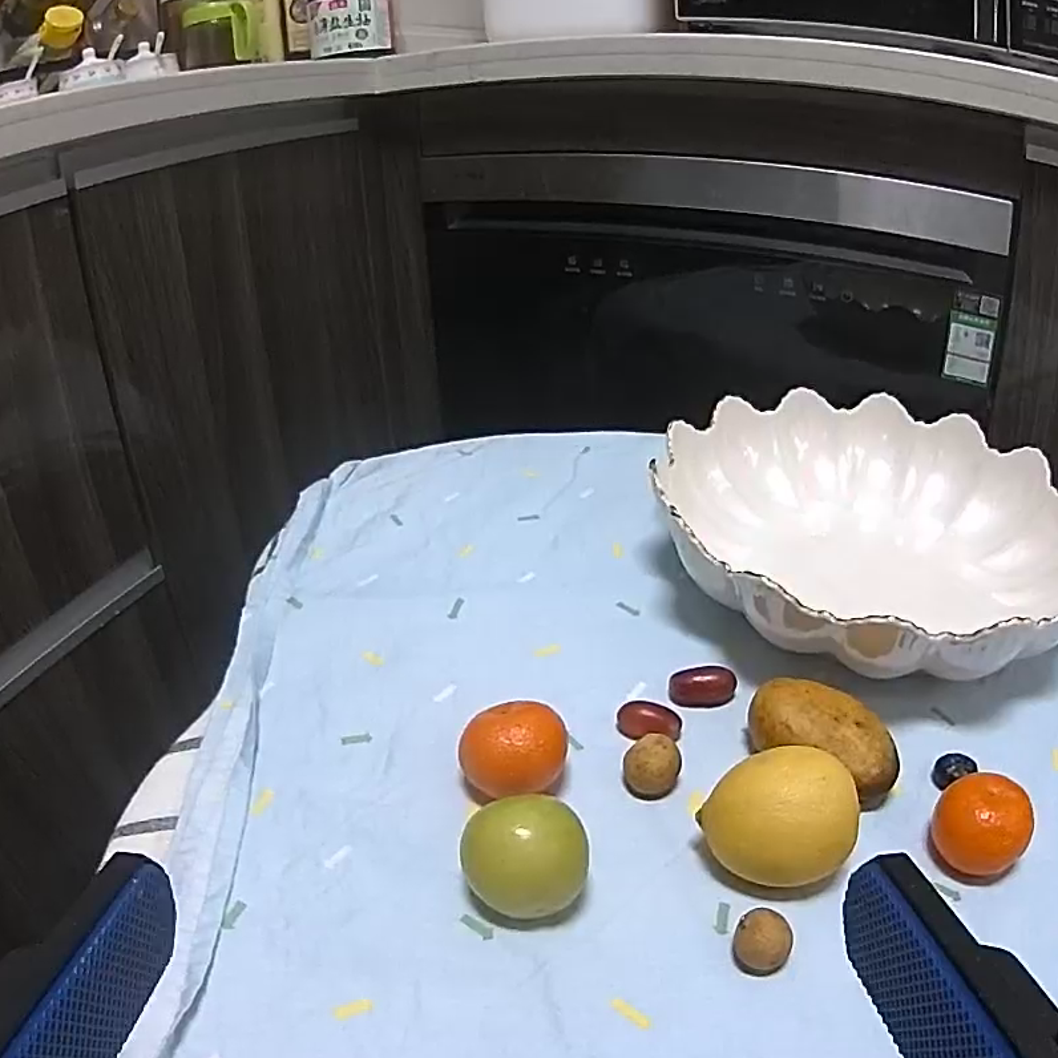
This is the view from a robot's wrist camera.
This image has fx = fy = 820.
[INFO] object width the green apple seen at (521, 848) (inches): 1.8
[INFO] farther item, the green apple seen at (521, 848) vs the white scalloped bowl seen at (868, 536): white scalloped bowl
